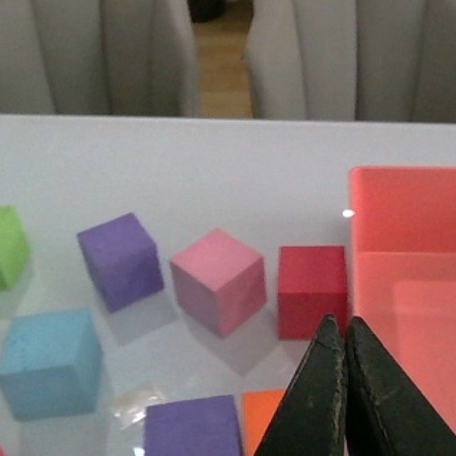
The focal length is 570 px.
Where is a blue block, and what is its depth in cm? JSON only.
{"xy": [48, 372], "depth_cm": 41.4}
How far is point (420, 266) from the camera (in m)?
0.577
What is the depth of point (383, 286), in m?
0.555
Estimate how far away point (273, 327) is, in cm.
52.3
